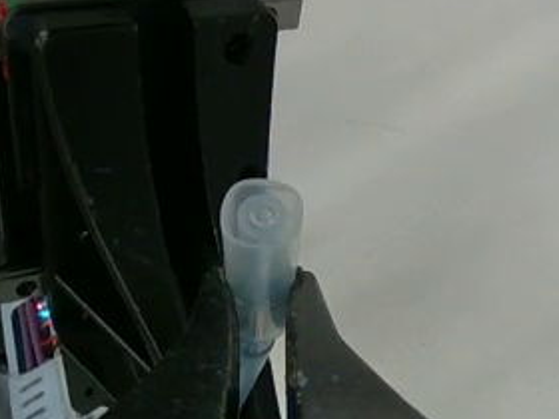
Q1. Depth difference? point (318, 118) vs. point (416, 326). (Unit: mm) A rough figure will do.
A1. Approx. 102 millimetres.

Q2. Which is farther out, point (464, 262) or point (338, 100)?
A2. Point (338, 100).

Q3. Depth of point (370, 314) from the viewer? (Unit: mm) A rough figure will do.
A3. Approx. 437 millimetres.

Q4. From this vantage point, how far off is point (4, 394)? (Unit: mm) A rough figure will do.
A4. Approx. 522 millimetres.

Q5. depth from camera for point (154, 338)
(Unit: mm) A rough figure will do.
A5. Approx. 177 millimetres.

